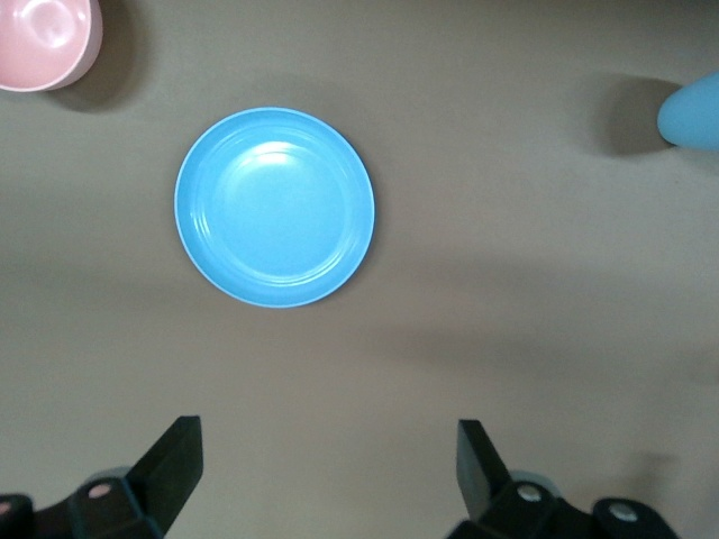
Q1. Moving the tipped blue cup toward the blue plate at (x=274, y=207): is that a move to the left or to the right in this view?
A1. left

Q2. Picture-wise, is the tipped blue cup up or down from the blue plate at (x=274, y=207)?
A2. up

